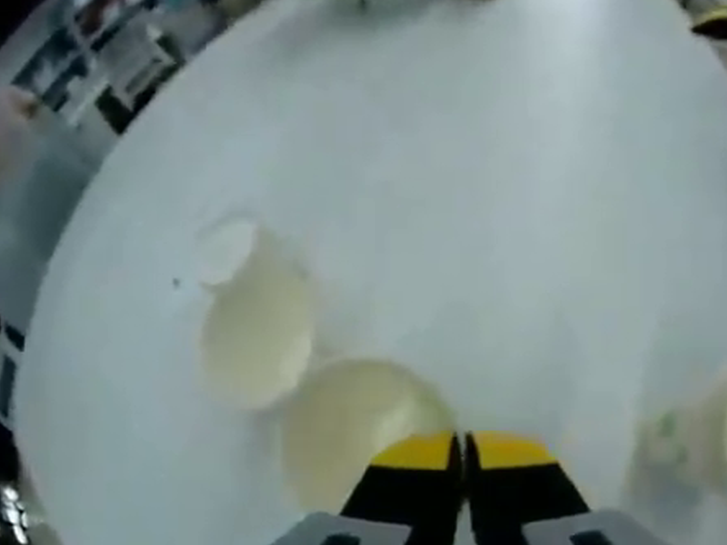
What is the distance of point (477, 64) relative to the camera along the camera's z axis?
1.149 ft

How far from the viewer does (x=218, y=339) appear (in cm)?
17.6

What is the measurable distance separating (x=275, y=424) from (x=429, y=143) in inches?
10.56

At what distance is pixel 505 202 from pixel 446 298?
0.301 ft

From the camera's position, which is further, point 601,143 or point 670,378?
point 601,143

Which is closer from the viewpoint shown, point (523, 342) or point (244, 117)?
point (523, 342)

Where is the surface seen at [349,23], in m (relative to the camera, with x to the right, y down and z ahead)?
(-0.057, -0.446, 0.519)

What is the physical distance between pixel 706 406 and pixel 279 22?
95.2 centimetres

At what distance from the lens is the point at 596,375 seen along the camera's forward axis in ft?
0.57

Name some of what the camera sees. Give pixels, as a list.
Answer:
- cream paper cup [357, 426]

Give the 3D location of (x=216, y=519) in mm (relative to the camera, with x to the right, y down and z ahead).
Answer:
(-133, 189, 210)

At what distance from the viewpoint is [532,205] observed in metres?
0.24

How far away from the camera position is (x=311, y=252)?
28.5cm

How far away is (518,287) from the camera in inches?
8.54

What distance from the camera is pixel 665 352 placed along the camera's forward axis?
0.524 ft

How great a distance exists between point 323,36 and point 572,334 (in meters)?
0.60

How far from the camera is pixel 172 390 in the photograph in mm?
275
